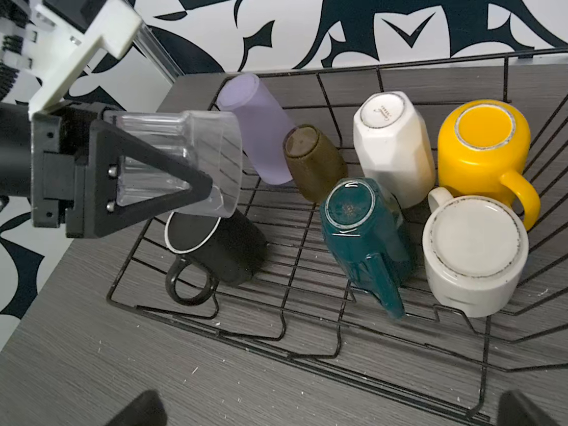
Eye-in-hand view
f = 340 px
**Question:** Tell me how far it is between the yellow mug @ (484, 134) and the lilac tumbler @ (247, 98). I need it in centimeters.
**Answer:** My estimate is 26.7 centimeters.

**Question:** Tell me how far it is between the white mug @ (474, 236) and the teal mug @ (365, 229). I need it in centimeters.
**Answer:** My estimate is 9.1 centimeters.

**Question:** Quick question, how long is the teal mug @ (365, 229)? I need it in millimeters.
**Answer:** close to 132 millimeters

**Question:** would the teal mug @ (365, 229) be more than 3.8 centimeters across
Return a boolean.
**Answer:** true

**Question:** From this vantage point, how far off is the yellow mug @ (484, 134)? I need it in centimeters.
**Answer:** 30.9 centimeters, roughly.

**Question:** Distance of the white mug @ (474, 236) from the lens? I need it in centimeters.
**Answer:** About 28.6 centimeters from the camera.

